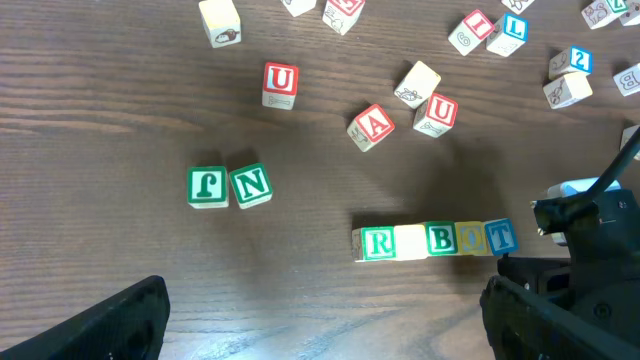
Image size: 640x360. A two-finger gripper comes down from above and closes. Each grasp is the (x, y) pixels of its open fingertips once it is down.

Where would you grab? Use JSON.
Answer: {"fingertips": [[541, 83], [575, 105]]}

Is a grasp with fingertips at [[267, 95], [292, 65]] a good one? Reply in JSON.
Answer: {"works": false, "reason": "finger_hits_object"}

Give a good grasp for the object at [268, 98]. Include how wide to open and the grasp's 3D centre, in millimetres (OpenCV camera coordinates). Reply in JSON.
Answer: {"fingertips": [[251, 87], [305, 95]], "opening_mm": 52, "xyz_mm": [-42, -86, 315]}

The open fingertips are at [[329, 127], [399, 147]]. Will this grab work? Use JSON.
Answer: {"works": true}

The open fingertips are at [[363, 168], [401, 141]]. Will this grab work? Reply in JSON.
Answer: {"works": false, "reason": "slips"}

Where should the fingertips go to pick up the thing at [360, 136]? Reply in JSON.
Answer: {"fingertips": [[358, 110], [375, 155]]}

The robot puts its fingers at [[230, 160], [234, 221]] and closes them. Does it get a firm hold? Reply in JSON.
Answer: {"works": true}

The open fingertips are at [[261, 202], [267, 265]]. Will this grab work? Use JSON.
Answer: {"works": false, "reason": "finger_hits_object"}

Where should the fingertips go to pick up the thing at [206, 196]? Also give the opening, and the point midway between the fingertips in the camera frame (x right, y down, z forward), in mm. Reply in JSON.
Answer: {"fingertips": [[231, 161], [233, 220]], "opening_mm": 53, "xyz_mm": [-80, 9, 287]}

